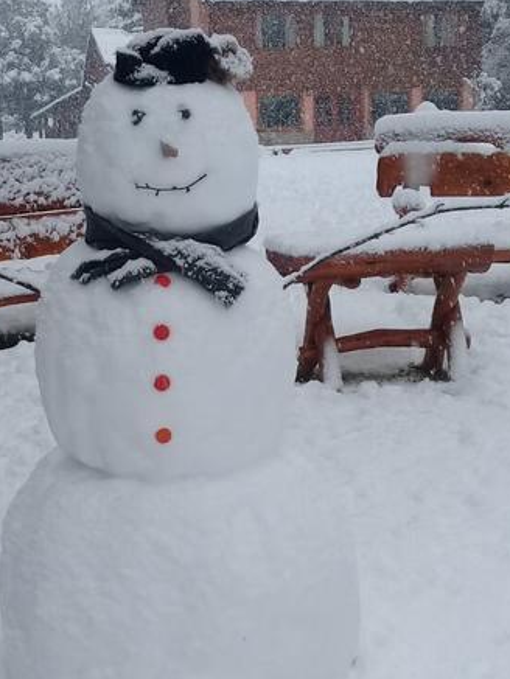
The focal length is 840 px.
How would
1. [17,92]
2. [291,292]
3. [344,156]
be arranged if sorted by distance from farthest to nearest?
[17,92] → [344,156] → [291,292]

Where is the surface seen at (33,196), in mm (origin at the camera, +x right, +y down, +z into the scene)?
(-1481, -957, 5505)

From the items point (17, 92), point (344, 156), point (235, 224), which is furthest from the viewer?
point (17, 92)

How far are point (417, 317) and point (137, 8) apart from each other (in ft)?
101

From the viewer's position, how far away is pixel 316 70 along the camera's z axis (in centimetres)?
2729

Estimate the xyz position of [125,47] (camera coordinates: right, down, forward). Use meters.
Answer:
(-0.32, -0.71, 2.03)

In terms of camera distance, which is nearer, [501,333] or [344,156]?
[501,333]

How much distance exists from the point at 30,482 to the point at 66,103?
115 feet

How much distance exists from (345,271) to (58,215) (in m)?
2.20

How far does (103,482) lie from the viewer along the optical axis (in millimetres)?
2092

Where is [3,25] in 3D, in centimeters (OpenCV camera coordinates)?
(-1215, -1520, 3991)

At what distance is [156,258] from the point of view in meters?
1.98

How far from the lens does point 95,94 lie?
206 centimetres

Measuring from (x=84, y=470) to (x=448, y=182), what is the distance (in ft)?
12.7

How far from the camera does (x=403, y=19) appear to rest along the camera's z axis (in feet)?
90.6

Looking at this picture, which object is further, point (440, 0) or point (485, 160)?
point (440, 0)

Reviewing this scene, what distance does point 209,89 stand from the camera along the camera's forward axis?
2.03 metres

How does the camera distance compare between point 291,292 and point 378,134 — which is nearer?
point 378,134

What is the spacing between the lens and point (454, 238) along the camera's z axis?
4525mm

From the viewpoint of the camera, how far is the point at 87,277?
1.99m

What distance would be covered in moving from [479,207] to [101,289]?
1.47 meters

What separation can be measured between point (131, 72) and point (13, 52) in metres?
40.8

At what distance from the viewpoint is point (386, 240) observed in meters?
4.43
